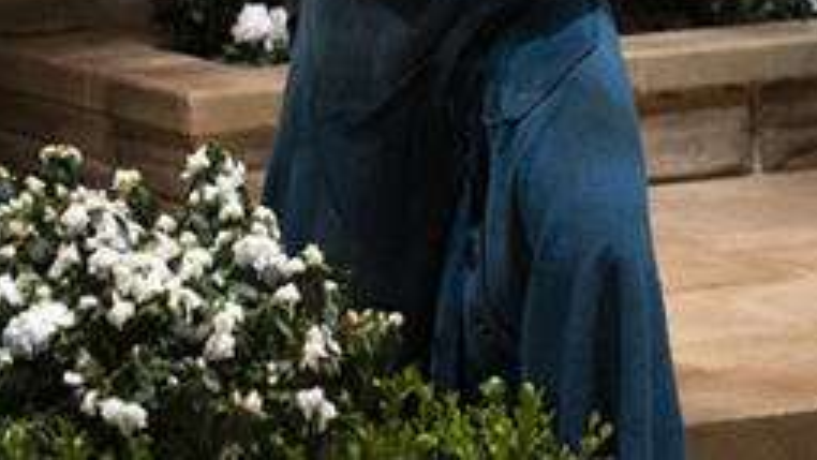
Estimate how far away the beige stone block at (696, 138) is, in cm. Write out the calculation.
Endpoints: (643, 147), (752, 137)
Physical size ≈ 29.4 cm
Size in pixels = √((752 − 643)² + (147 − 137)²) = 109 px
Focal length ≈ 4990 px
Depth = focal length × physical size ÷ size in pixels = 4990 × 29.4 ÷ 109 = 1345.9 cm
